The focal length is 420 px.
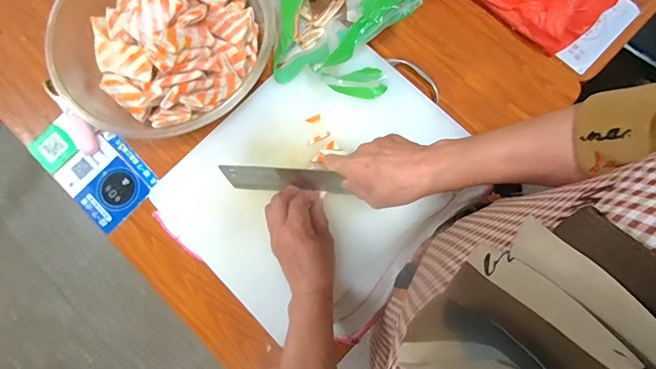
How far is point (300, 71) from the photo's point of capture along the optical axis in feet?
1.84

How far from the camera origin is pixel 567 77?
0.58 meters

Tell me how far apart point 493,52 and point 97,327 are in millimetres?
1386

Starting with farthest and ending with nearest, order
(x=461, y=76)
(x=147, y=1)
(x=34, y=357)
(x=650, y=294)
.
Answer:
1. (x=34, y=357)
2. (x=461, y=76)
3. (x=147, y=1)
4. (x=650, y=294)

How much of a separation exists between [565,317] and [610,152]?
19.1cm

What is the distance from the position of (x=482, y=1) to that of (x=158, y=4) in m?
0.44

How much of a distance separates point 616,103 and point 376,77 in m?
0.29

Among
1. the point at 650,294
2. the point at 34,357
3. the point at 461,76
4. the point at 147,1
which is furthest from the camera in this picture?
the point at 34,357

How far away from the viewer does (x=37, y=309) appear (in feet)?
4.40

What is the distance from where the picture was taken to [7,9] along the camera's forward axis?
657mm

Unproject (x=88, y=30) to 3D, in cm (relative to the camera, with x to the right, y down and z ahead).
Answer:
(-33.4, -21.4, 58.3)

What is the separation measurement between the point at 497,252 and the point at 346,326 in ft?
1.03

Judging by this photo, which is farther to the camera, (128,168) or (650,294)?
(128,168)

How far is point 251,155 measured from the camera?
0.57m

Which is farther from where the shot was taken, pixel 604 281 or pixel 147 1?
pixel 147 1

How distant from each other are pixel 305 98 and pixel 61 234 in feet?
4.05

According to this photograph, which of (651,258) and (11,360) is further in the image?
(11,360)

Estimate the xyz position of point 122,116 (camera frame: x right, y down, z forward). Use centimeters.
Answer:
(-27.1, -8.9, 55.2)

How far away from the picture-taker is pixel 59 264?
1.38m

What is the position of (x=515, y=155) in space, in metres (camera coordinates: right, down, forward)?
(0.164, -0.025, 0.367)

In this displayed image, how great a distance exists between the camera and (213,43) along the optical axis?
562mm

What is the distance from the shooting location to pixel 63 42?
0.53 metres

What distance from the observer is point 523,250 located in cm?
23.8
